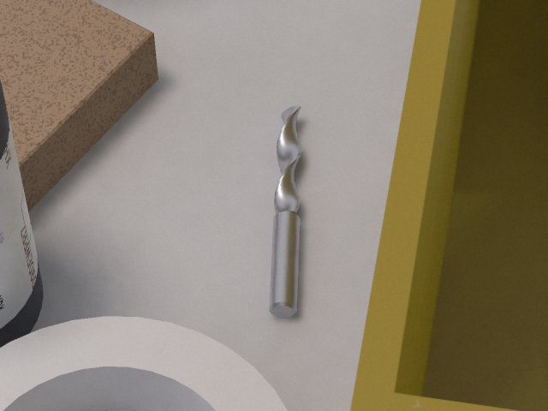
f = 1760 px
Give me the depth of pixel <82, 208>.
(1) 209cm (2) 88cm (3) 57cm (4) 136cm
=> (3)
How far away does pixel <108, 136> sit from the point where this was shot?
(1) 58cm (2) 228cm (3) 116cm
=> (1)
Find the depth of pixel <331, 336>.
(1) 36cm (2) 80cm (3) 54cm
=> (3)
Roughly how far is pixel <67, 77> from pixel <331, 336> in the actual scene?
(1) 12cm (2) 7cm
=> (1)
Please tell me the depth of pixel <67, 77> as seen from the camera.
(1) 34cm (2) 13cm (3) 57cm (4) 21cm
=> (3)
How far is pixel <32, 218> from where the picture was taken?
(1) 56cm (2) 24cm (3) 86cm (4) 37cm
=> (1)
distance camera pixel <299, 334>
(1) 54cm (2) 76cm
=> (1)
